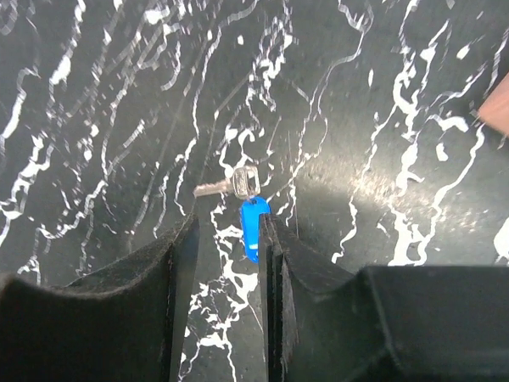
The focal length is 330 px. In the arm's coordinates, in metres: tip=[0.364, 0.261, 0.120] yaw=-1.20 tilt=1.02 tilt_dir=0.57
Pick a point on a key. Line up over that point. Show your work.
Key: pixel (243, 182)
Spot straight below the gripper: (272, 218)
Error right in the picture ≈ -0.021 m
Error up in the picture ≈ 0.026 m
Picture right, in the arm's axes = (cos(yaw), sin(yaw)) = (cos(-1.20), sin(-1.20)) = (0.362, -0.932)
Picture up, in the arm's axes = (-sin(yaw), cos(yaw)) = (0.932, 0.362)
Move = error right × picture right + error up × picture up = -0.021 × (0.362, -0.932) + 0.026 × (0.932, 0.362) = (0.017, 0.029) m
Goal = tip + move = (0.364, 0.261) + (0.017, 0.029) = (0.381, 0.290) m
Length of the move = √(0.017² + 0.029²) = 0.034 m
Lined up before moving (within 0.02 m)? 0.034 ≥ 0.02, so no
